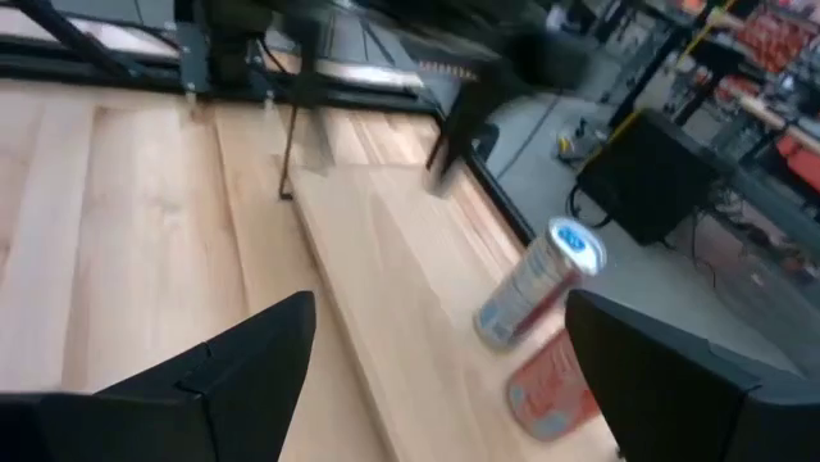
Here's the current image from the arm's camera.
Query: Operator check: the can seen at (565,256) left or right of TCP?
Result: right
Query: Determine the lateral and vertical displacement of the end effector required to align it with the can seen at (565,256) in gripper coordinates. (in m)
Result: right 0.110 metres, down 0.072 metres
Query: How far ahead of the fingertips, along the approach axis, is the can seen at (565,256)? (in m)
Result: 0.196 metres
